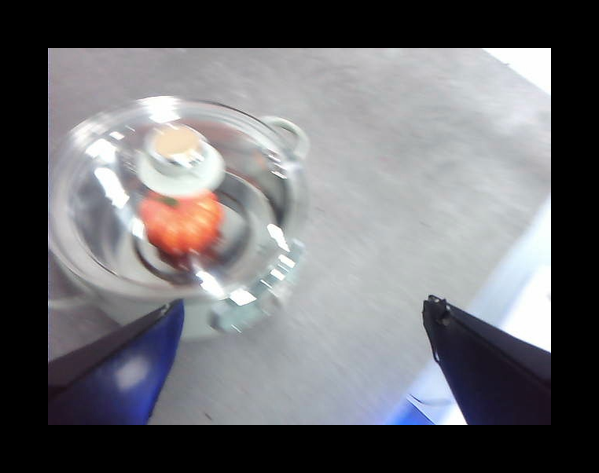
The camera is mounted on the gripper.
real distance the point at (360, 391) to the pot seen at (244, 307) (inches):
10.2
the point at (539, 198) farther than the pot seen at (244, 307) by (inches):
10.5
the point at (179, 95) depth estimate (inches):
23.3
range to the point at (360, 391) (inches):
3.9
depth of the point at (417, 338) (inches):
18.1
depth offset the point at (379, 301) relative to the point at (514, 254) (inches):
-2.8
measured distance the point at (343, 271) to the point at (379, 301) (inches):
2.5
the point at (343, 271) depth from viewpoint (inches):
19.3
